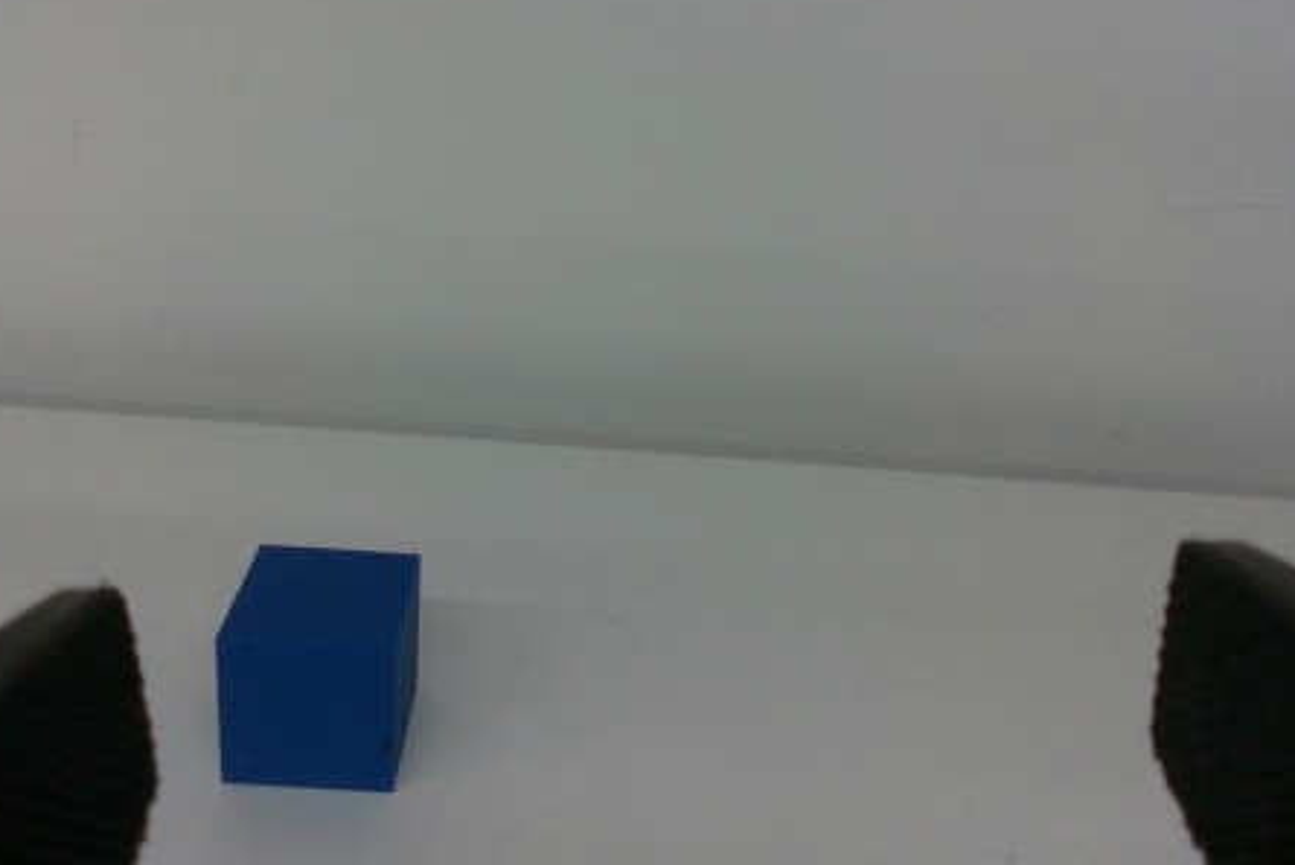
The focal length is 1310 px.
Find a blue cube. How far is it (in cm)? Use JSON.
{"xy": [321, 668], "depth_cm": 37.0}
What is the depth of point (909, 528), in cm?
56.9
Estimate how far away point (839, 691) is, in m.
0.455
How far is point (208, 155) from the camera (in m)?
0.613
